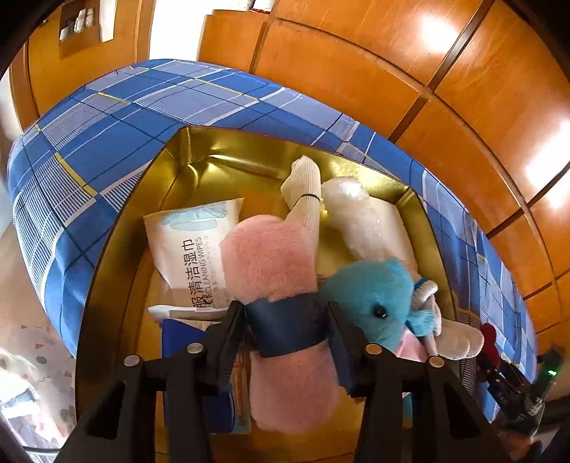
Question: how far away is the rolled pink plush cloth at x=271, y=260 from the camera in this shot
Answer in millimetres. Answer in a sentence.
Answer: The camera is separated from the rolled pink plush cloth at x=271, y=260 by 114 mm.

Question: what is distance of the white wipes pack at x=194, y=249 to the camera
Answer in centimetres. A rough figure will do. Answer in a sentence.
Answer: The camera sees the white wipes pack at x=194, y=249 at a depth of 14 cm.

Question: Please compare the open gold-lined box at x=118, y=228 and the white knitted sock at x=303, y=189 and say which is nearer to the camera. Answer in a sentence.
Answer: Between the white knitted sock at x=303, y=189 and the open gold-lined box at x=118, y=228, the nearer to the camera turns out to be the open gold-lined box.

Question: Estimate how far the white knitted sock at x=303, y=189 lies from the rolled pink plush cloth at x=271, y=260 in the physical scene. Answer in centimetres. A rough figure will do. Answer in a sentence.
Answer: Taking depth into account, the rolled pink plush cloth at x=271, y=260 and the white knitted sock at x=303, y=189 are 8 cm apart.

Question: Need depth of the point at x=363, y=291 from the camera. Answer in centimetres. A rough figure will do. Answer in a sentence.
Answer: The point at x=363, y=291 lies at roughly 12 cm from the camera.

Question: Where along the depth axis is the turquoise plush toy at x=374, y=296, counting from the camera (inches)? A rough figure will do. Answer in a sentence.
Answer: The depth of the turquoise plush toy at x=374, y=296 is 5 in.

